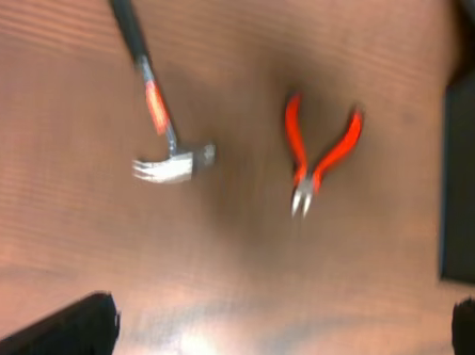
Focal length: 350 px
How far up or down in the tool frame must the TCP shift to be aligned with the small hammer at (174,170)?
Down: 1.4 inches

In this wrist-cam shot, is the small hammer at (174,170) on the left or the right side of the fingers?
Left

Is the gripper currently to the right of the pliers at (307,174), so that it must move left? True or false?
False

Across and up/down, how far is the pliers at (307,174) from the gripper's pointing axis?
Right: 0.7 inches and down: 1.8 inches

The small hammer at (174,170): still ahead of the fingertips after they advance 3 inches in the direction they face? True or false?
True

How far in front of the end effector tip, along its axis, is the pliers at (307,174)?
8.1 inches

